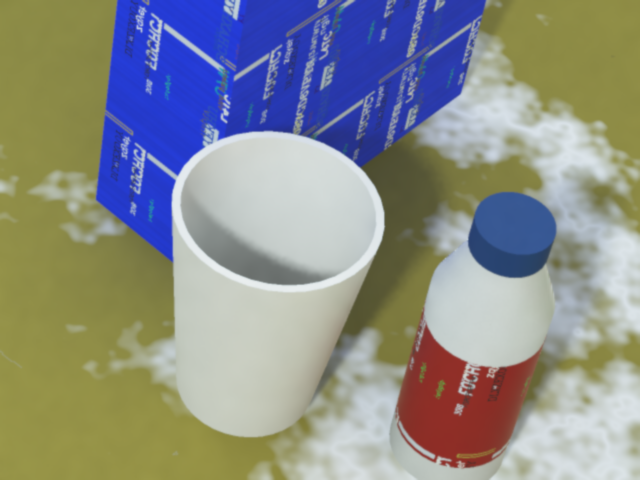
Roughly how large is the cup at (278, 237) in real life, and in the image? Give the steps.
Actual size: about 12.2 cm
Edges: (278, 132), (278, 431)
Apparent size = 431 - 132 = 299 px
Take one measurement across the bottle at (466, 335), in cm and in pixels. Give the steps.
Actual size: about 4.6 cm
Edges: (419, 321), (538, 356)
Apparent size = sqrt((538 - 419)^2 + (356 - 321)^2) = 124 px
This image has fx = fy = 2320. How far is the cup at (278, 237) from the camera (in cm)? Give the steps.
Depth = focal length * actual size / apparent size = 2320 * 12.2 / 299 = 94.7 cm
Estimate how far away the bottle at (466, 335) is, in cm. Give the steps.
Depth = focal length * actual size / apparent size = 2320 * 4.6 / 124 = 86.1 cm
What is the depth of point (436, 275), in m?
0.861
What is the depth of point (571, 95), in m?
1.074
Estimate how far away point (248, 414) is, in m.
0.905
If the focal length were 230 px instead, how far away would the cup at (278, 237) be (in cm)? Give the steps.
Depth = focal length * actual size / apparent size = 230 * 12.2 / 299 = 9.4 cm
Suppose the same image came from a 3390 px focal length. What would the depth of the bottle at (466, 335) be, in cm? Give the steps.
Depth = focal length * actual size / apparent size = 3390 * 4.6 / 124 = 125.8 cm
